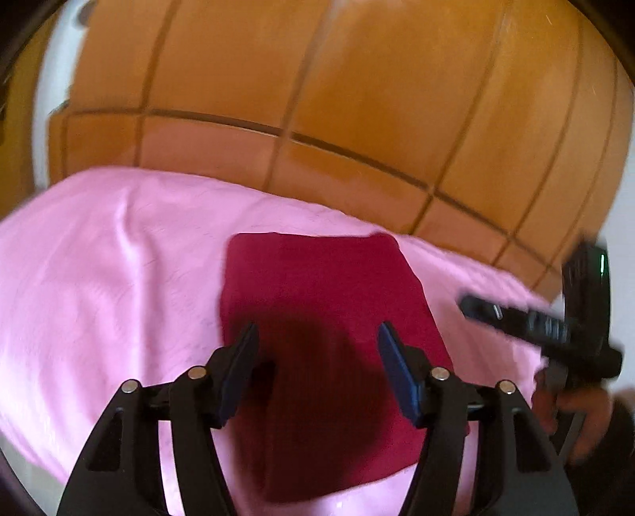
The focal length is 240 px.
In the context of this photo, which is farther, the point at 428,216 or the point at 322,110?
the point at 428,216

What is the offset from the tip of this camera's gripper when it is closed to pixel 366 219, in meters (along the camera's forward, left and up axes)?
(0.450, -0.126, 0.148)

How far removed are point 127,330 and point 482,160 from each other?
744mm

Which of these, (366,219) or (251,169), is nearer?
(251,169)

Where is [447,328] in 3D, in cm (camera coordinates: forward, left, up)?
(30.7, -19.0, -8.9)

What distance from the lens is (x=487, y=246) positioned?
631 mm

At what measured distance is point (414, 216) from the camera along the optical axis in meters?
0.575

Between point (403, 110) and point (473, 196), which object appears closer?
point (403, 110)

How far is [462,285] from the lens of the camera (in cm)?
45.2

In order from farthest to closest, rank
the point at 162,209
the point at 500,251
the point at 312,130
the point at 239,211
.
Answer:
the point at 500,251, the point at 312,130, the point at 239,211, the point at 162,209

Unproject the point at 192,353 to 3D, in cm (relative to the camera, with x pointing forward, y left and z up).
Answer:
(19.4, 11.2, -8.0)

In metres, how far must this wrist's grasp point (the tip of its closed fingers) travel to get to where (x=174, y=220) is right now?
0.290

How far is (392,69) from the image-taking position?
1.172 ft

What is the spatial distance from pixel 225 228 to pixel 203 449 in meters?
0.328

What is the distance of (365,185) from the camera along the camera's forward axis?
1.722 feet

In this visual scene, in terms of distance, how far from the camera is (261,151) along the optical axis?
1.538 feet

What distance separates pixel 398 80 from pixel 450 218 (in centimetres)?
37.6

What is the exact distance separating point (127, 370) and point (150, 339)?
0.132 ft

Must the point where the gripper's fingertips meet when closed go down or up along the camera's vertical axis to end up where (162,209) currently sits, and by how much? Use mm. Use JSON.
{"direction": "up", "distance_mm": 122}

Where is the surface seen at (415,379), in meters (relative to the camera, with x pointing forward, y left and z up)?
(0.072, -0.035, -0.039)

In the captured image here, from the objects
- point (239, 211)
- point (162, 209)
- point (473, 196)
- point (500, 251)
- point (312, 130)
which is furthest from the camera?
point (500, 251)

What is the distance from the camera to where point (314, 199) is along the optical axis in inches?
21.43

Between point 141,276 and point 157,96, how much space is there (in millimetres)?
432

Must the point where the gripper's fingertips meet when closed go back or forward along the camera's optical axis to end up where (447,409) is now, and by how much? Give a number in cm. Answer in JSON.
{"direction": "back", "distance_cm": 7.7}

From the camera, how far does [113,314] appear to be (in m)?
0.182

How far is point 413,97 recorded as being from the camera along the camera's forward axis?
0.394m

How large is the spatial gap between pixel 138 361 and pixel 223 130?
1.500ft
